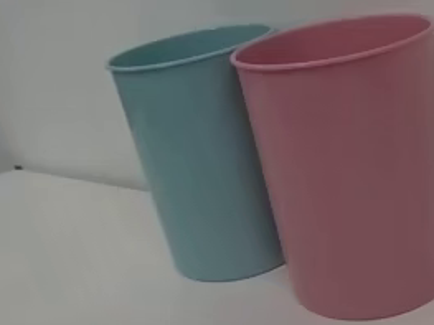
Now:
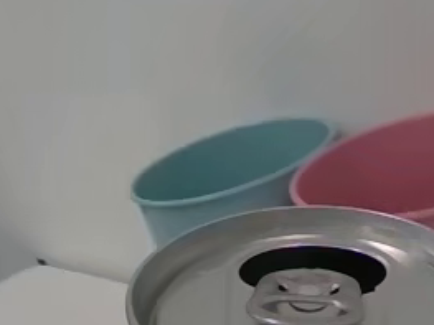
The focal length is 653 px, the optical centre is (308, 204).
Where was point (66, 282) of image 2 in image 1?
[40, 181]
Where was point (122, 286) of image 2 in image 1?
[91, 184]
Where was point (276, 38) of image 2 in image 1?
out of view
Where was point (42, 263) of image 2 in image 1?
[18, 168]
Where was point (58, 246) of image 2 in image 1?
[35, 149]
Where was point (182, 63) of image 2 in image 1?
out of view
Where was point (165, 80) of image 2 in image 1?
out of view
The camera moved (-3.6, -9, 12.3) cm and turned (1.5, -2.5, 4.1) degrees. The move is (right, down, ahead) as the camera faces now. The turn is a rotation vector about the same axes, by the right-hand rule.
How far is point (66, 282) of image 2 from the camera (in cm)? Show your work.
In image 1: (40, 181)
Lens distortion: small
Corrected for the turn = (40, 181) rotated by (-1.5, 2.5, -4.1) degrees = (72, 216)
Parallax in y = 216 - 282 = -66 px
Pixels from centre = 216 - 204 = 12 px
Depth = (focal length × move down - pixels from centre × move ahead) / parallax = (653 × (-9) - 12 × 12.3) / (-66) = (-5877 - 147.6) / (-66) = -6024.6 / (-66) = 91.3 cm
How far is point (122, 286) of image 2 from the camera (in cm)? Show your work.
In image 1: (91, 184)
Lens distortion: small
Corrected for the turn = (91, 184) rotated by (-1.5, 2.5, -4.1) degrees = (122, 216)
Parallax in y = 216 - 286 = -70 px
Pixels from centre = 216 - 204 = 12 px
Depth = (focal length × move down - pixels from centre × move ahead) / parallax = (653 × (-9) - 12 × 12.3) / (-70) = (-5877 - 147.6) / (-70) = -6024.6 / (-70) = 86.1 cm
